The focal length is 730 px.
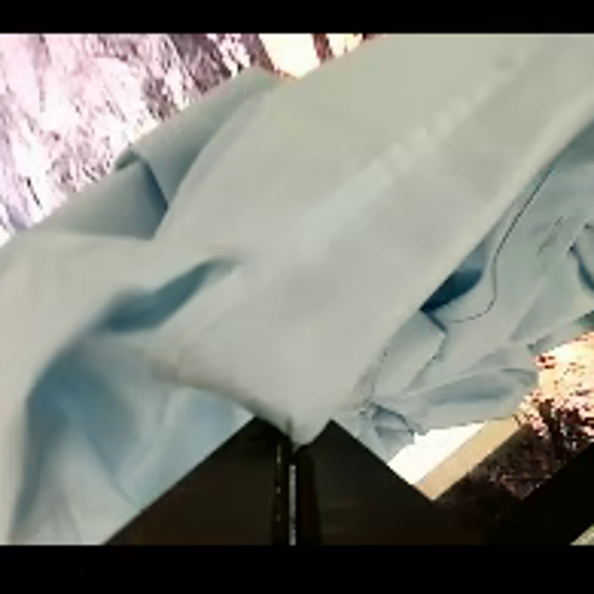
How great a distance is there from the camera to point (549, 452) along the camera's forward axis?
1.318 ft

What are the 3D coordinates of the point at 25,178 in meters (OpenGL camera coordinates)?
(-0.134, 0.059, -0.355)

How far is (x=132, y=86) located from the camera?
365 mm

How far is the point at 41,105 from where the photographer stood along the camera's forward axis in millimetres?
356

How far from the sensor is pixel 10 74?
13.84 inches

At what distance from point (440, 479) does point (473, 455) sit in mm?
22

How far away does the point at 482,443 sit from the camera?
39.4 cm

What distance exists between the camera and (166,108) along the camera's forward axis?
368mm

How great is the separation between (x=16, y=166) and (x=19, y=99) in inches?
1.30

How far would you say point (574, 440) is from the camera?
0.40 metres

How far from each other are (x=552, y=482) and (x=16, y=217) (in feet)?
1.03

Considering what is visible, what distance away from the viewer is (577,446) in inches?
15.91

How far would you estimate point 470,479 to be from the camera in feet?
1.30

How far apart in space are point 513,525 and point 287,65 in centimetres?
27.3

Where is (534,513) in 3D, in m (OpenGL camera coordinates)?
(0.128, -0.117, -0.402)

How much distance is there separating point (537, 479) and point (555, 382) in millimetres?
54

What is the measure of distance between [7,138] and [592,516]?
366 millimetres

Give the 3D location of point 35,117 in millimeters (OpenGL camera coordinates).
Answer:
(-129, 89, -355)
